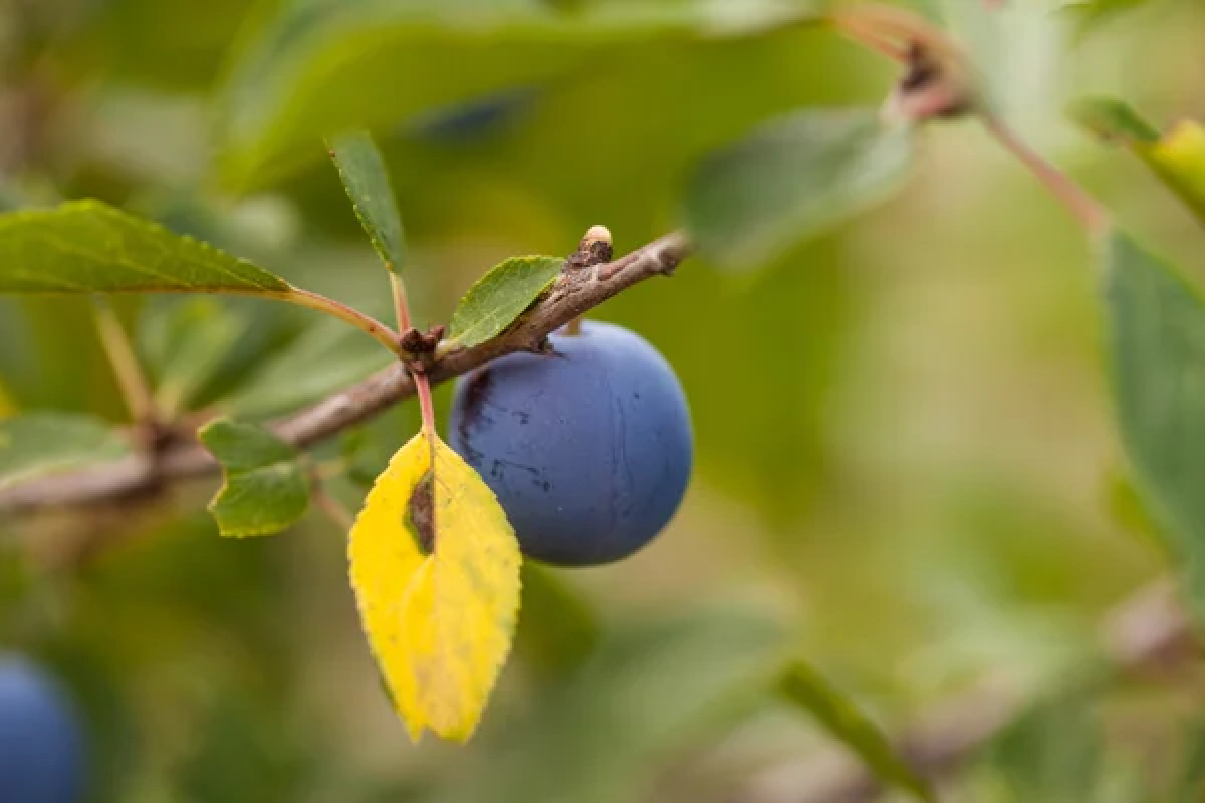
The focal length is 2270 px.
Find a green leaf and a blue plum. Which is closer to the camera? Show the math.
Green leaf: pixel (792, 183), depth ≈ 21.3 cm
Blue plum: pixel (579, 444), depth ≈ 15.0 cm
Depths: 15.0 < 21.3
Closer to the camera: blue plum
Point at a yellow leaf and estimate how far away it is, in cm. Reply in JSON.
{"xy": [436, 587], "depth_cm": 13.5}
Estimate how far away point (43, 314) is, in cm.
27.4
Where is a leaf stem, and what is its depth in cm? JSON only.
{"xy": [342, 316], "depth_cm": 15.0}
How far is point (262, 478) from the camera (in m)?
0.154
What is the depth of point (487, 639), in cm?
13.3
